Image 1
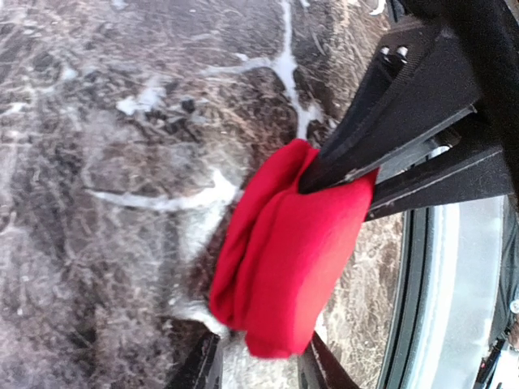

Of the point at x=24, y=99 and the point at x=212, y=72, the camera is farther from the point at x=212, y=72.
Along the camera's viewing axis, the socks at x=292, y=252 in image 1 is 8.1 centimetres out.
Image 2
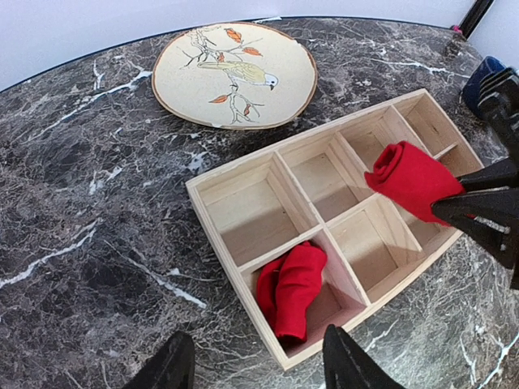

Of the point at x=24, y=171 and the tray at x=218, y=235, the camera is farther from the point at x=24, y=171.
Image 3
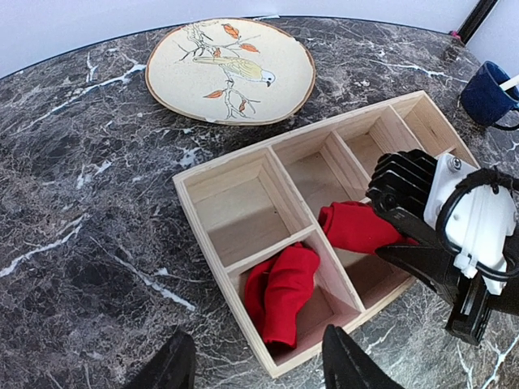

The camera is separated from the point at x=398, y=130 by 26.7 centimetres.
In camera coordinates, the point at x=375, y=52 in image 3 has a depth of 38.9 centimetres.
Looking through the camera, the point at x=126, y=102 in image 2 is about 30.8 centimetres away.
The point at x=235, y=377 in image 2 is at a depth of 20.5 centimetres.
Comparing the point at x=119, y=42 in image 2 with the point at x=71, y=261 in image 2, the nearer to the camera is the point at x=71, y=261 in image 2.
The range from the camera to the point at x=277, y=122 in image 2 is 28.1 centimetres.
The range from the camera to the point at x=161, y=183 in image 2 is 27.0 centimetres.
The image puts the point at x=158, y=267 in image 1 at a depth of 8.8 centimetres.
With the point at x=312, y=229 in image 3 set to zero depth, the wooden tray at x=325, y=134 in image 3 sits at 5.7 centimetres.
